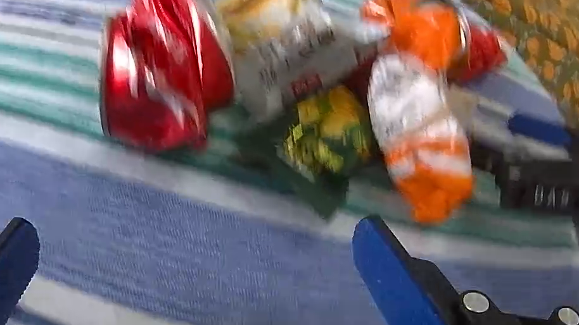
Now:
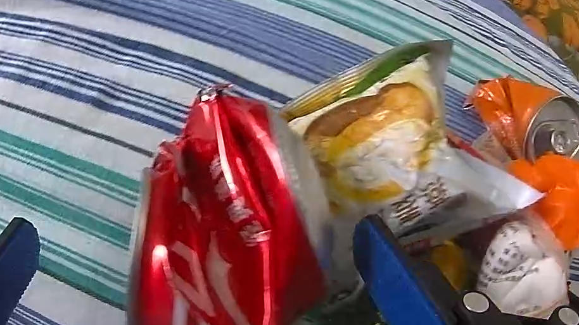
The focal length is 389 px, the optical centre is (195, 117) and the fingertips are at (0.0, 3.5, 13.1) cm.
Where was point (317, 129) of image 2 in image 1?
[227, 10]
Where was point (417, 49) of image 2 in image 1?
out of view
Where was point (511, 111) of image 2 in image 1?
[394, 17]
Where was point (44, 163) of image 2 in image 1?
[28, 57]
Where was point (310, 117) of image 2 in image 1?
[222, 5]
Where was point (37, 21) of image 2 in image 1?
out of view
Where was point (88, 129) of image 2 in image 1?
[60, 34]
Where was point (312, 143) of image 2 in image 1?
[224, 16]
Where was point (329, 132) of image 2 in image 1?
[235, 10]
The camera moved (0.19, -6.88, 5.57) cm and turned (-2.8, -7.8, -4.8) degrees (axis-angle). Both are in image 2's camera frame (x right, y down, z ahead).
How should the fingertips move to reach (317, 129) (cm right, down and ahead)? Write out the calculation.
Match in image 1: (227, 10)
Lens distortion: small
Corrected for the turn = (227, 10) rotated by (2.8, 7.8, 4.8) degrees = (292, -8)
Parallax in y = -8 − 129 = -137 px
Pixels from centre = -8 − 117 = -125 px
Depth = (focal length × move down − pixels from centre × move ahead) ÷ parallax = (389 × (-6.88) − (-125) × 5.57) ÷ (-137) = (-2676.32 − (-696.25)) ÷ (-137) = -1980.07 ÷ (-137) = 14.5 cm
Right of the camera ≈ 4.7 cm
Down from the camera ≈ 0.5 cm
Offset = (right, down, depth) − fingertips = (4.7, 0.5, 14.5) − (0.0, 3.5, 13.1) = (4.7, -3.0, 1.4) cm
Is that point where the fingertips would close? no
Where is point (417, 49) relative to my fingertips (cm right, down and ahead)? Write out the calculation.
Match in image 1: out of view, so can't triangulate
Estimated depth ≈ 14.0 cm
Right of the camera ≈ 9.2 cm
Down from the camera ≈ -2.8 cm
Offset = (right, down, depth) − fingertips = (9.2, -2.8, 14.0) − (0.0, 3.5, 13.1) = (9.2, -6.3, 0.9) cm
Is that point where the fingertips would close? no
